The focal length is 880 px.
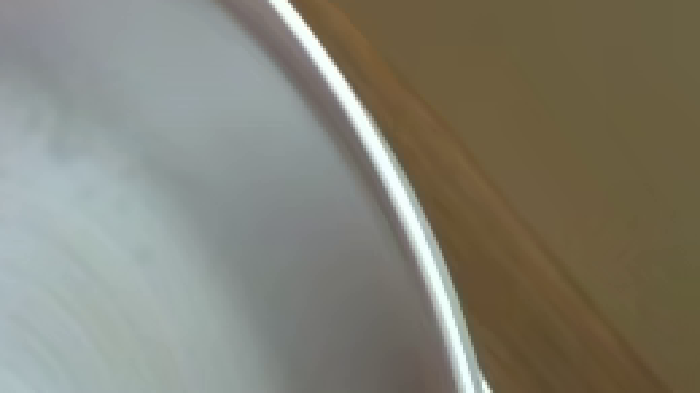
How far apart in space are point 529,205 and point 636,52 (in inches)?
5.49

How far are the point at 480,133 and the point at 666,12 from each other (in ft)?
0.483

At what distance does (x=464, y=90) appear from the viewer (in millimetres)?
546

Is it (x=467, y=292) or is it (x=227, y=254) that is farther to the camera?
(x=467, y=292)

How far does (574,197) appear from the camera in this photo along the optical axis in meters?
0.560

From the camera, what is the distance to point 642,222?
0.551 m

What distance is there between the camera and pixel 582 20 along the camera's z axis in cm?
48.5

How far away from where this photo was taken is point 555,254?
595mm

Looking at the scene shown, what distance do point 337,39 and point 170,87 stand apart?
41.6 cm

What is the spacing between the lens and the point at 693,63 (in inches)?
18.54

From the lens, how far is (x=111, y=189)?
0.428 feet

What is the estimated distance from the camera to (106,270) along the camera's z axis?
0.132 m

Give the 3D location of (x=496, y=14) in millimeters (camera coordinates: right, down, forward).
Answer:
(87, -107, 505)

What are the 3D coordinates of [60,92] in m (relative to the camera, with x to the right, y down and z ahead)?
(-0.040, -0.015, 0.132)

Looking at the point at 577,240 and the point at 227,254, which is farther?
the point at 577,240

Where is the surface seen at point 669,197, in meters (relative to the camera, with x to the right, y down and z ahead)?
(0.203, 0.001, 0.531)

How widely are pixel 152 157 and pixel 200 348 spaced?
27mm

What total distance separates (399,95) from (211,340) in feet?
1.436

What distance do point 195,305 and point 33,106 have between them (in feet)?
0.123

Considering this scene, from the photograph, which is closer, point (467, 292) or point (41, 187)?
point (41, 187)

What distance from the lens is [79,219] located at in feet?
0.436
